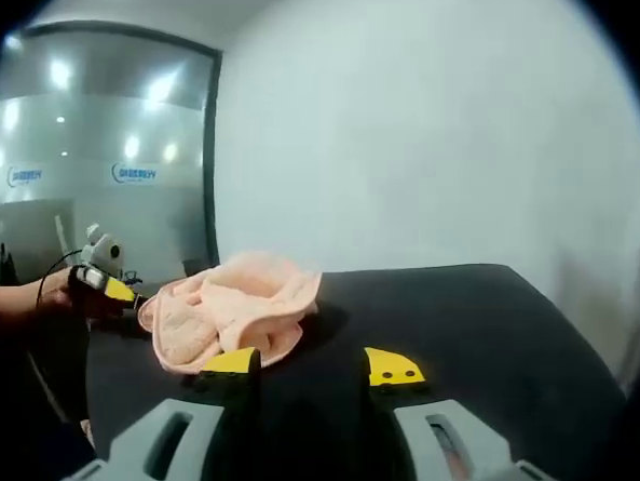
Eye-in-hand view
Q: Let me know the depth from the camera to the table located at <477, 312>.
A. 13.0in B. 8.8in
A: B.
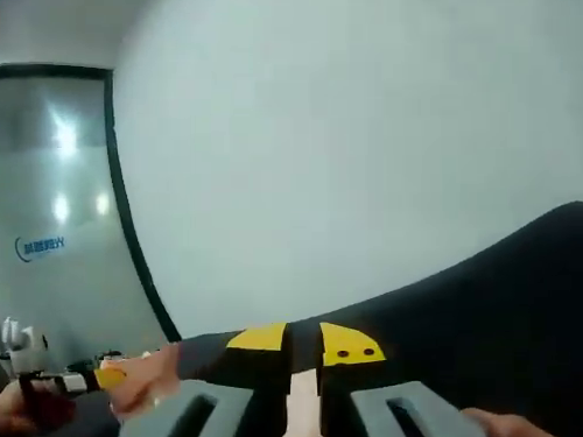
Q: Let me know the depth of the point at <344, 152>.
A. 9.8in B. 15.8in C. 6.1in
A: B.
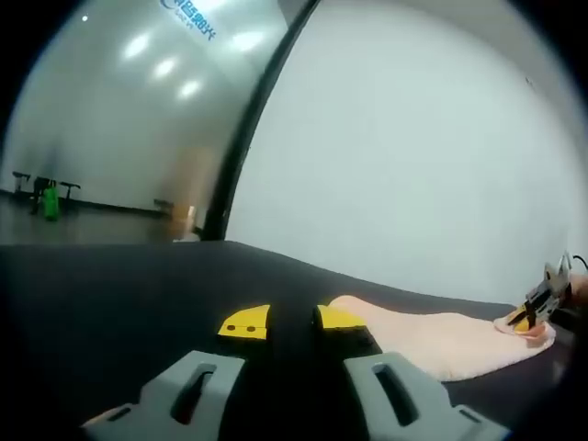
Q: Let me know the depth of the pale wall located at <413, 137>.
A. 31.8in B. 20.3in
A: B.
